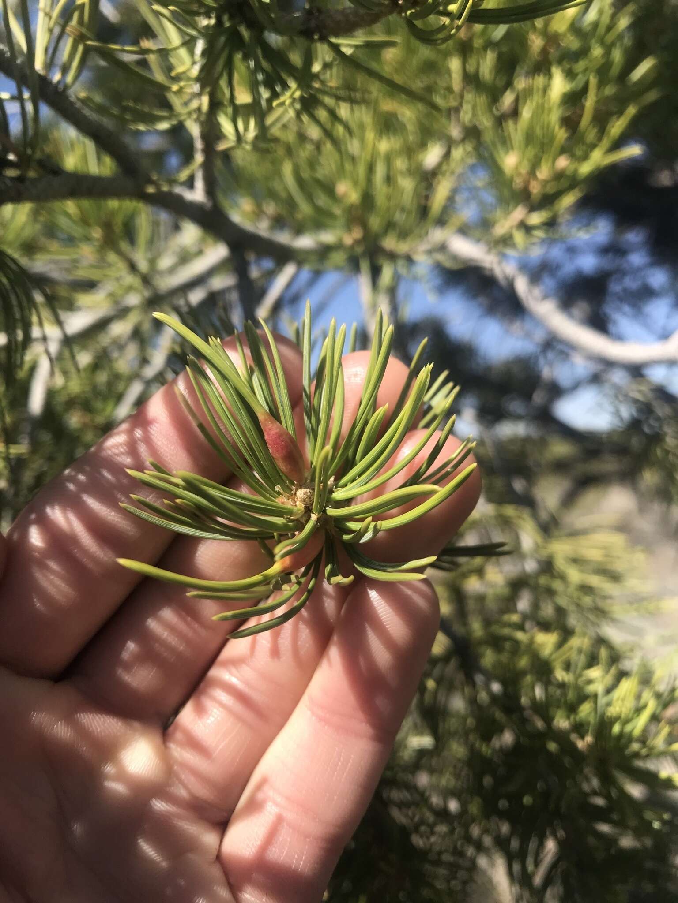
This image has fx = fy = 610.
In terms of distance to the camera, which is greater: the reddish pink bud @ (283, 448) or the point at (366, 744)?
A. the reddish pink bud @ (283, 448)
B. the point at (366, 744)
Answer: B
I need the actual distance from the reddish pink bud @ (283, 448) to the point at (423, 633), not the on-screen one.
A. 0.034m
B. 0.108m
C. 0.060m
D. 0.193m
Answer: C
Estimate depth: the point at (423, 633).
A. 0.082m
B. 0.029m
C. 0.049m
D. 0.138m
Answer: D
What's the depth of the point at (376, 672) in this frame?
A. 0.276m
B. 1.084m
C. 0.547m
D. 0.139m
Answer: D
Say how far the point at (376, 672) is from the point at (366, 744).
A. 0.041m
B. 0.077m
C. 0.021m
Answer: C
